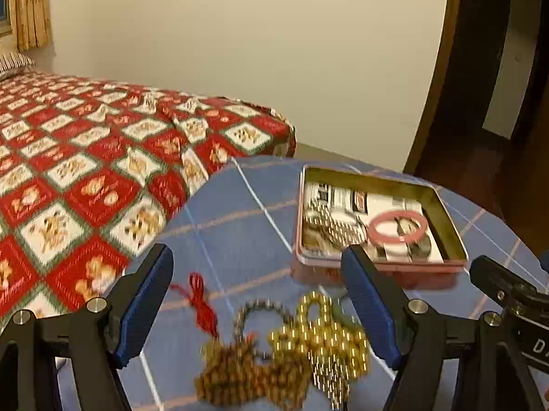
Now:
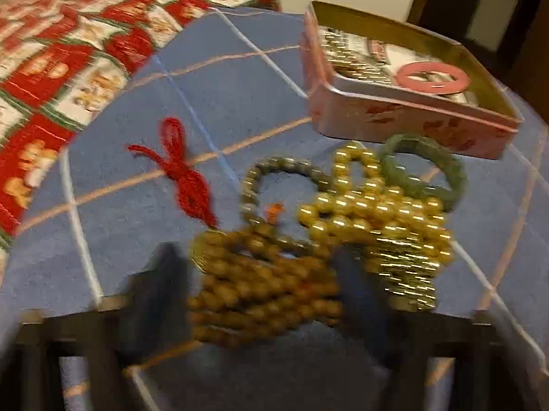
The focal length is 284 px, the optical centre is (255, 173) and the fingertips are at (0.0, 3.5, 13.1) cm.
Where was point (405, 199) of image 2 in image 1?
[342, 332]
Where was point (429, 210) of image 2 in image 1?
[356, 341]
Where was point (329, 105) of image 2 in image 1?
[299, 267]
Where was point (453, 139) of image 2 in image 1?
[401, 281]
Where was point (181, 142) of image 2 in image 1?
[200, 287]
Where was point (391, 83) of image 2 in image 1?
[359, 237]
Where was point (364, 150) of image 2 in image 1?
[323, 294]
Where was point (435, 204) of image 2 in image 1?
[360, 337]
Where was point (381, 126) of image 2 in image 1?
[336, 278]
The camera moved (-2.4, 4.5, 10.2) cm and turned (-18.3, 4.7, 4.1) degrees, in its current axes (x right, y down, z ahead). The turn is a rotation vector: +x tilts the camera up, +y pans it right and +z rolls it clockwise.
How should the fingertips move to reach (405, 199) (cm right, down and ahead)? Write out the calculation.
In image 1: (342, 332)
Lens distortion: large, but it has little effect on this depth
Without the rotation = (342, 332) rotated by (18.3, -4.7, -4.1) degrees = (316, 221)
Shift in x = 316 − 405 = -89 px
Pixels from centre = 316 − 255 = 61 px
Depth = (focal length × move right − pixels from centre × move ahead) / shift = (284 × (-2.4) − 61 × 10.2) / (-89) = (-681.6 − 622.2) / (-89) = -1303.8 / (-89) = 14.6 cm
Right of the camera ≈ 8.6 cm
Down from the camera ≈ 1.5 cm
From the fingertips = (right, down, depth) − fingertips = (8.6, 1.5, 14.6) − (0.0, 3.5, 13.1) = (8.6, -2.0, 1.5) cm
Between the fingers? no
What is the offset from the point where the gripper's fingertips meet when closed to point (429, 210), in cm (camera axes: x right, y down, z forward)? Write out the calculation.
In image 1: (356, 341)
Lens distortion: large, but it has little effect on this depth
Without the rotation = (356, 341) rotated by (18.3, -4.7, -4.1) degrees = (328, 227)
Shift in x = 328 − 429 = -101 px
Pixels from centre = 328 − 255 = 73 px
Depth = (focal length × move right − pixels from centre × move ahead) / shift = (284 × (-2.4) − 73 × 10.2) / (-101) = (-681.6 − 744.6) / (-101) = -1426.2 / (-101) = 14.1 cm
Right of the camera ≈ 10.0 cm
Down from the camera ≈ 2.2 cm
From the fingertips = (right, down, depth) − fingertips = (10.0, 2.2, 14.1) − (0.0, 3.5, 13.1) = (10.0, -1.3, 1.0) cm
Between the fingers? no
